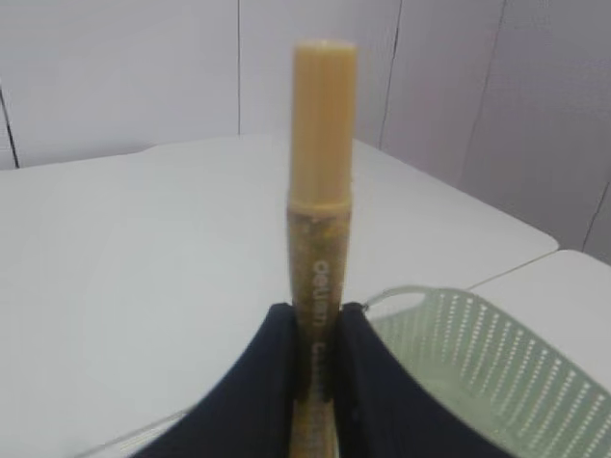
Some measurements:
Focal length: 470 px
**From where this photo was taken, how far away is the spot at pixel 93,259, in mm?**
563 mm

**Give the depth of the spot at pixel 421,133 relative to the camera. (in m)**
1.261 m

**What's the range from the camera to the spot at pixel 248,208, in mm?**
701 mm

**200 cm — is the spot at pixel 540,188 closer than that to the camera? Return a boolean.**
true

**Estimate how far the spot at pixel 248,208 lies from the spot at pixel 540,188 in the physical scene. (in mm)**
887 mm

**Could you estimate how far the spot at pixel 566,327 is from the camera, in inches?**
20.5 in

